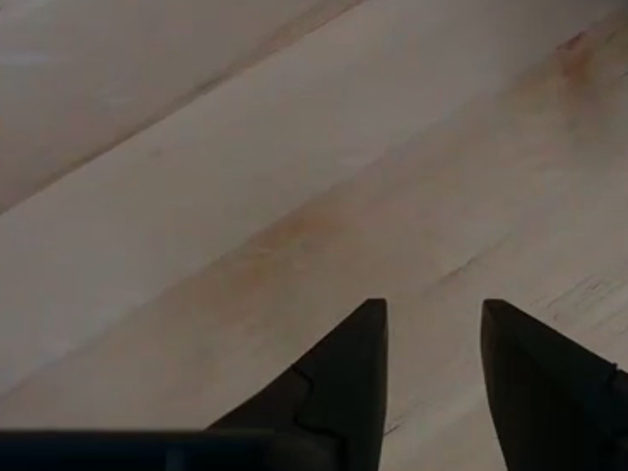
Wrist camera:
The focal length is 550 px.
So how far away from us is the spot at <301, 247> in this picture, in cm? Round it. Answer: ~18 centimeters
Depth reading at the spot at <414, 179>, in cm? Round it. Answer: ~18 centimeters
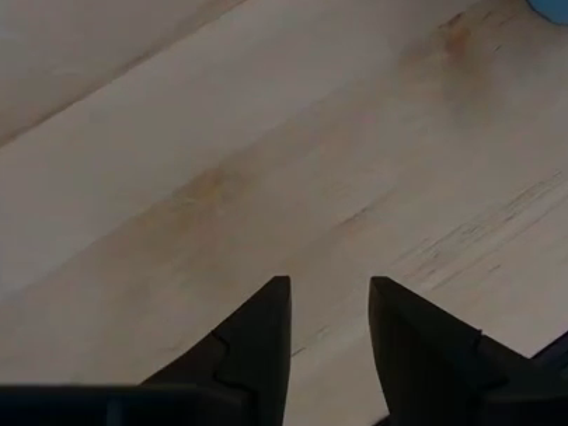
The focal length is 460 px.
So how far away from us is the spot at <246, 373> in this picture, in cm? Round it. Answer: ~6 centimeters
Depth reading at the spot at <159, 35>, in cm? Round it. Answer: ~17 centimeters
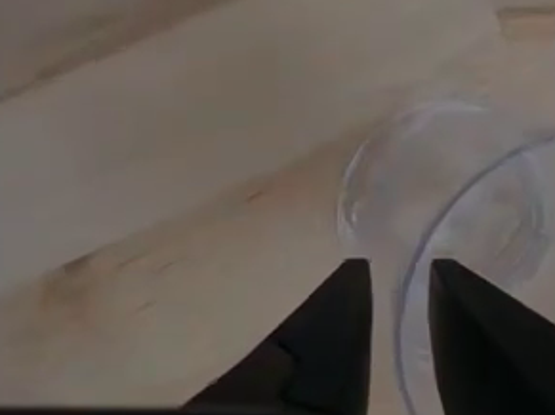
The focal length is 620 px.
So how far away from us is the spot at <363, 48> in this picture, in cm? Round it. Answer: ~17 centimeters
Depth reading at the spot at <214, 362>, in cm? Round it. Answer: ~19 centimeters
